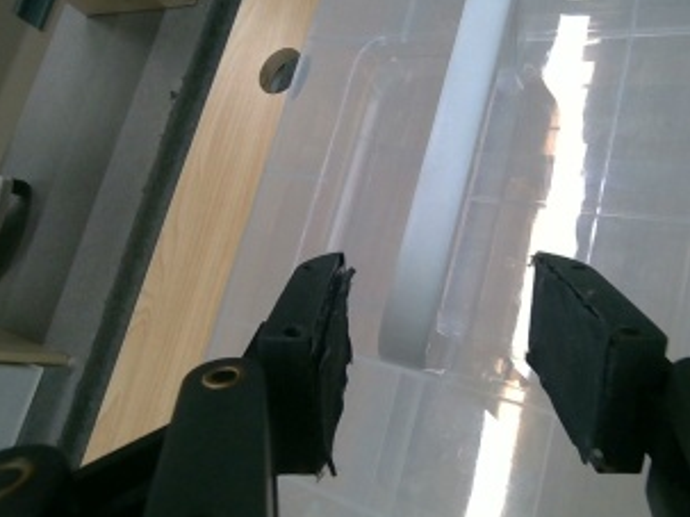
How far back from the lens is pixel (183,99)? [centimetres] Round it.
152 centimetres
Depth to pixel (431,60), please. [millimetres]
398 millimetres
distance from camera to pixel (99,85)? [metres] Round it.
1.74 metres
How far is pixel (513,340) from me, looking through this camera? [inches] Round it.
12 inches
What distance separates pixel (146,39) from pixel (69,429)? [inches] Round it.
48 inches
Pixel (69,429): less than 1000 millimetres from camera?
Nope
